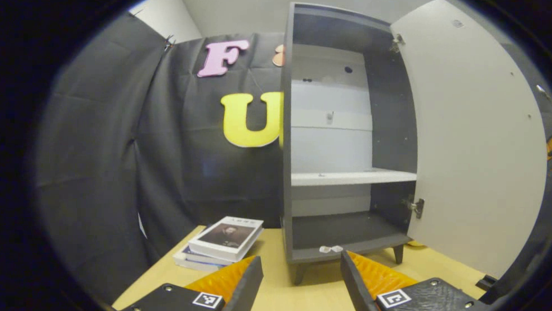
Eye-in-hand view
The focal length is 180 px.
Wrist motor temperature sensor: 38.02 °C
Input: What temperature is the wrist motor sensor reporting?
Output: The wrist motor sensor reports 38.02 °C.
Input: How far is the grey cabinet at x=342, y=134 from me, looking through this camera? No need to be exact.
Output: Estimated at 66 centimetres.
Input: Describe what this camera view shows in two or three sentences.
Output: A small grey cabinet with a white shelf stands on a pale yellow surface with its door swung wide to the right. A short stack of books lies to its left, in front of a black cloth with large colourful letters on it. Two gripper fingers with orange pads reach in from the bottom of the view.
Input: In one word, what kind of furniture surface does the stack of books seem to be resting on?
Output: Table
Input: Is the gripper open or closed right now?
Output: It is open.
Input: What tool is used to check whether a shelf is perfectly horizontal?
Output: A spirit level
Input: Depth to the point at x=305, y=240, please. No need to be exact.
Output: 42 centimetres or so.
Input: How far does the point at x=209, y=124 lie from the point of view of this shot? No need to be exact.
Output: That's 86 centimetres.
Input: The point at x=328, y=249 or the point at x=258, y=227, farther from camera?
Output: The point at x=258, y=227, by depth.
